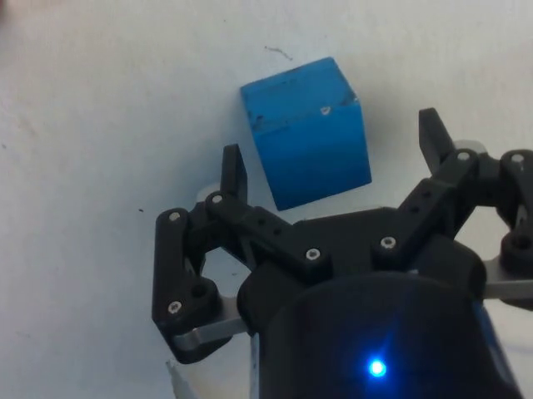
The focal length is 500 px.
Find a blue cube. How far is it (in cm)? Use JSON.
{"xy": [304, 111], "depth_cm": 22.8}
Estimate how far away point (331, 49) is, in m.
0.257
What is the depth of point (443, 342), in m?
0.106
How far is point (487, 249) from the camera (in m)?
0.381
